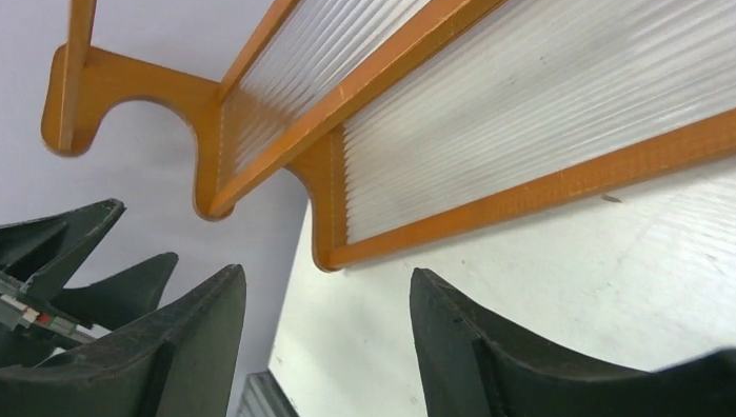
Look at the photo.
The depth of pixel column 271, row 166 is 33 cm.
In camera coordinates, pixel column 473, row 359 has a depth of 8 cm.
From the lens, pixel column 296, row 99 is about 34 cm away.
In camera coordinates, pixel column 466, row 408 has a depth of 9 cm.
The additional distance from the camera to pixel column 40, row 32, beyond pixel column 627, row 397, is 42 cm.
